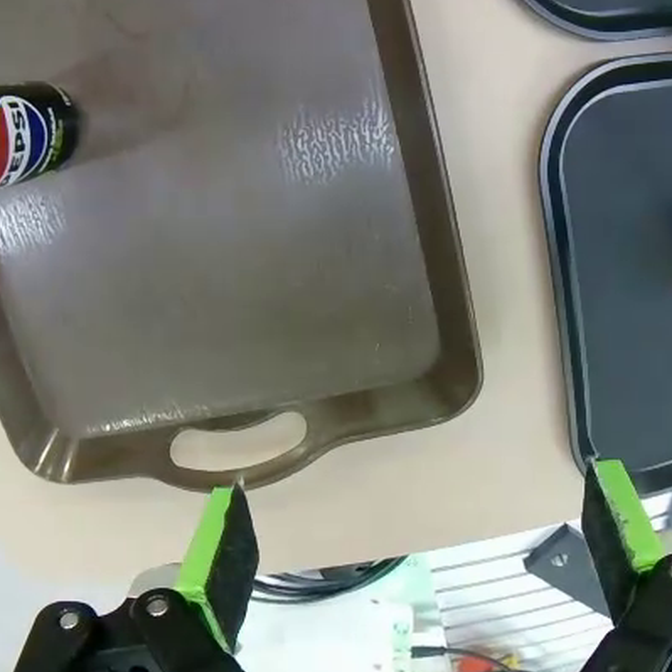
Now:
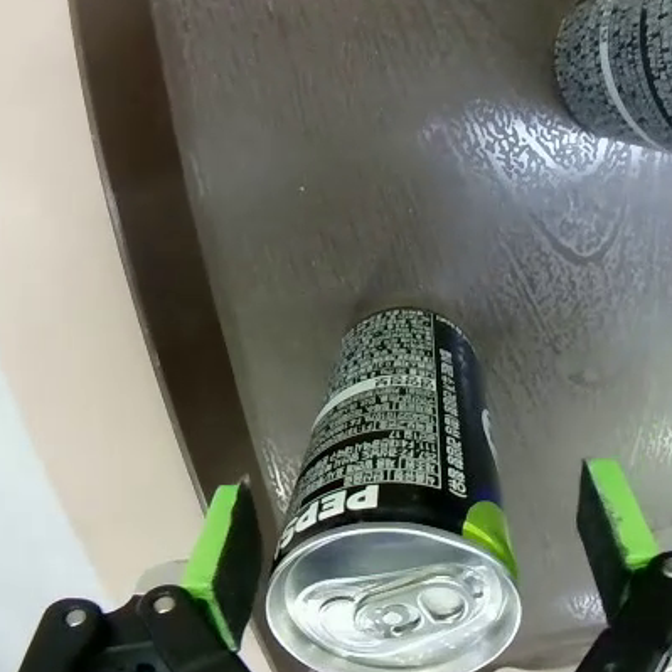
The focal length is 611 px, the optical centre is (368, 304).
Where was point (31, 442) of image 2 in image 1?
out of view
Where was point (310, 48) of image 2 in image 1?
out of view
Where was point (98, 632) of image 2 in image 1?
on the gripper
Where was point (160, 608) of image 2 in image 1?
on the gripper
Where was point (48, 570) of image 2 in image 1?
out of view
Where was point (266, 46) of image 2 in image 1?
out of view
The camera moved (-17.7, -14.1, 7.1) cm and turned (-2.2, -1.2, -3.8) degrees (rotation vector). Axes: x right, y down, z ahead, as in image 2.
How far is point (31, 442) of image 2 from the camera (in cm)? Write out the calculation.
In image 1: out of view, so can't triangulate
Estimated depth ≈ 25.1 cm
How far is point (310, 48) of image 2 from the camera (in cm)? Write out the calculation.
In image 1: out of view, so can't triangulate
Estimated depth ≈ 18.6 cm
